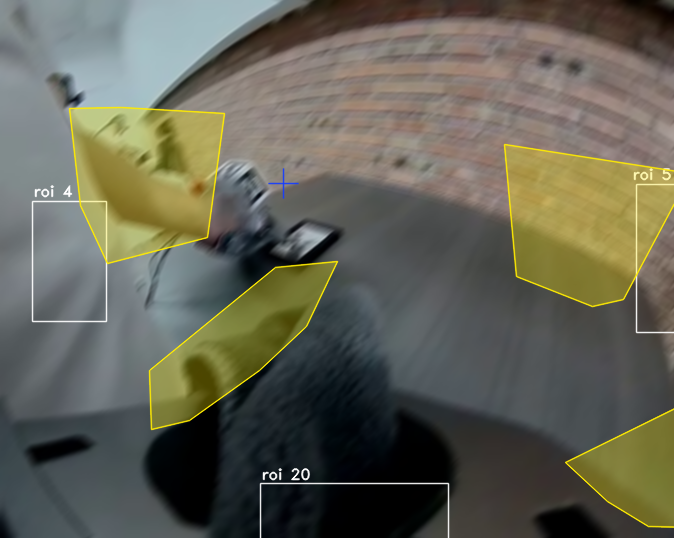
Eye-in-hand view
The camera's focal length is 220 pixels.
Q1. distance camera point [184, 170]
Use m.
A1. 2.178

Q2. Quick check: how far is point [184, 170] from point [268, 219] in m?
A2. 2.637

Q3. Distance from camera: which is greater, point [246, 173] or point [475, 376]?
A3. point [246, 173]

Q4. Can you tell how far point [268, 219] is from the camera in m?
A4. 0.423

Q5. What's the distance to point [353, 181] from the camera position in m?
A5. 0.852

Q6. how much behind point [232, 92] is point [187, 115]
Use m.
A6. 0.464

